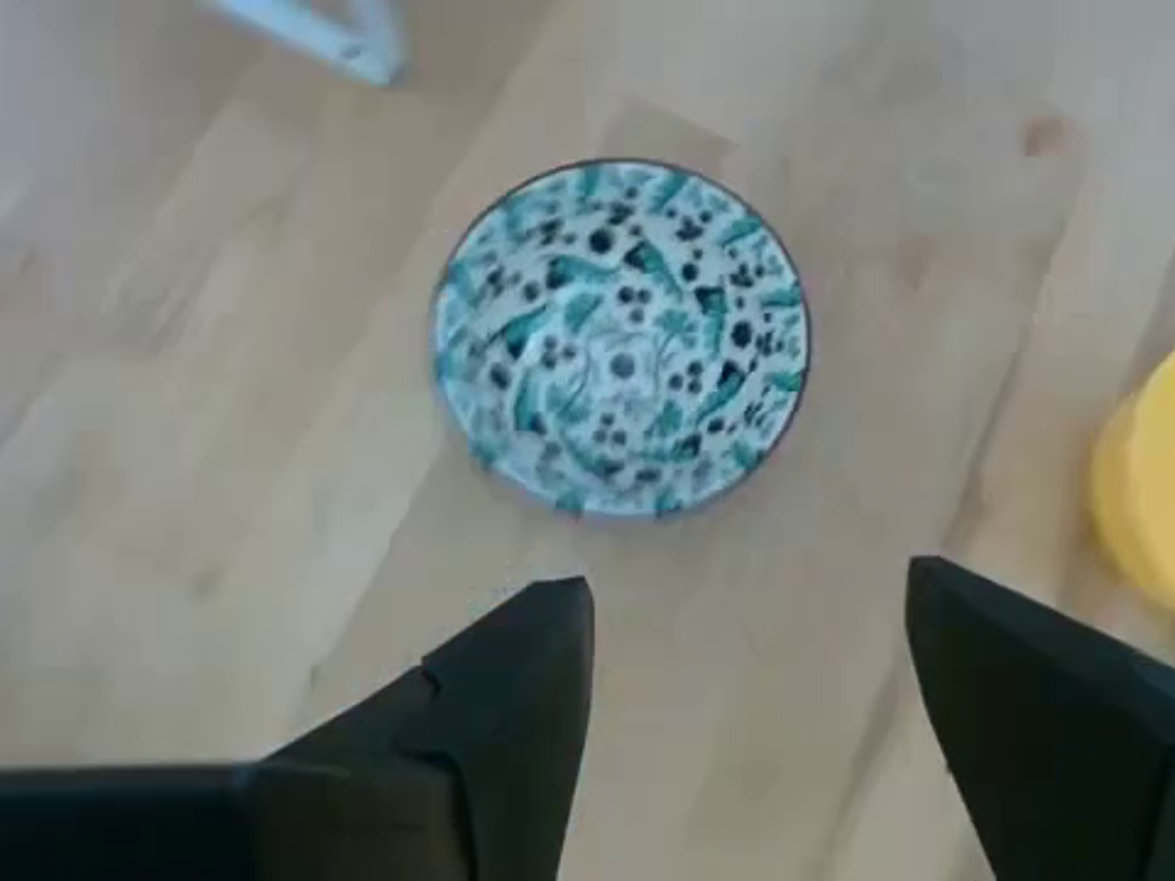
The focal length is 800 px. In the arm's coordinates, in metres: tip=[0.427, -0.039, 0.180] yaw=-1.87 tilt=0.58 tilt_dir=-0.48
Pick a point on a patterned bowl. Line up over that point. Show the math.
Patterned bowl: pixel (622, 329)
Spot straight below the gripper: (643, 611)
Offset right in the picture ≈ -0.009 m
Offset up in the picture ≈ 0.103 m
Picture right, in the arm's axes = (cos(yaw), sin(yaw)) = (cos(-1.87), sin(-1.87)) = (-0.295, -0.956)
Picture up, in the arm's axes = (-sin(yaw), cos(yaw)) = (0.956, -0.295)
Move = offset right · picture right + offset up · picture up = -0.009 · (-0.295, -0.956) + 0.103 · (0.956, -0.295) = (0.101, -0.022) m
Goal = tip + move = (0.427, -0.039) + (0.101, -0.022) = (0.528, -0.061) m
Distance to move = √(0.101² + (-0.022)²) = 0.103 m
Lined up before the move (within 0.02 m)? 0.103 ≥ 0.02, so no
